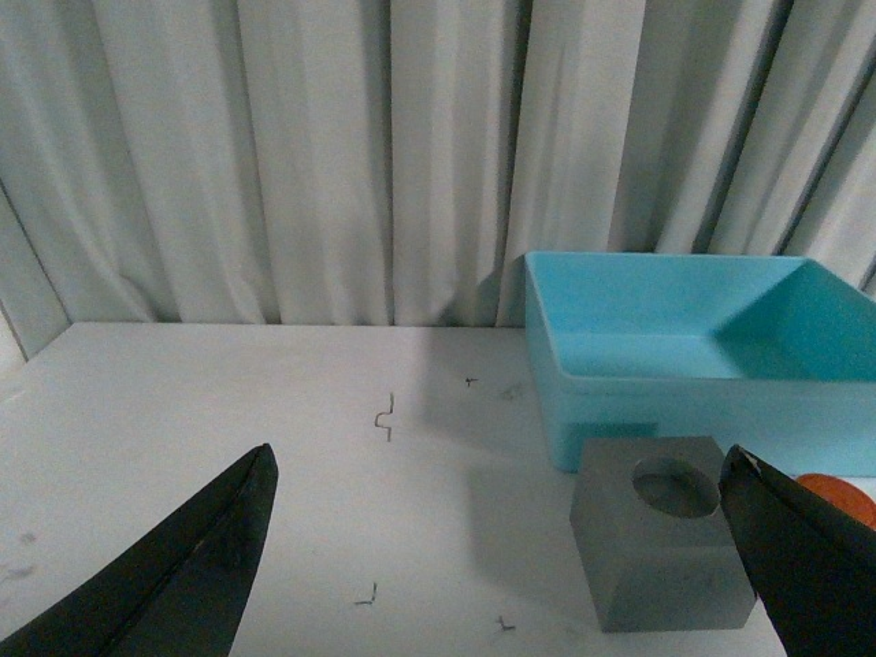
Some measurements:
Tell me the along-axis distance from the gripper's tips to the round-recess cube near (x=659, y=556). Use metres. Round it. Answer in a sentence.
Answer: Only counting the approach direction, the round-recess cube near (x=659, y=556) is forward of the fingertip plane by 0.12 metres.
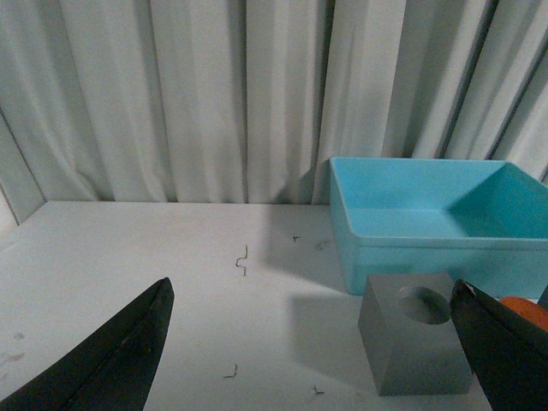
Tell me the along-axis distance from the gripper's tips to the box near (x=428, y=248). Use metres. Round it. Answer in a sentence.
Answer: Only counting the approach direction, the box near (x=428, y=248) is forward of the fingertip plane by 0.24 metres.
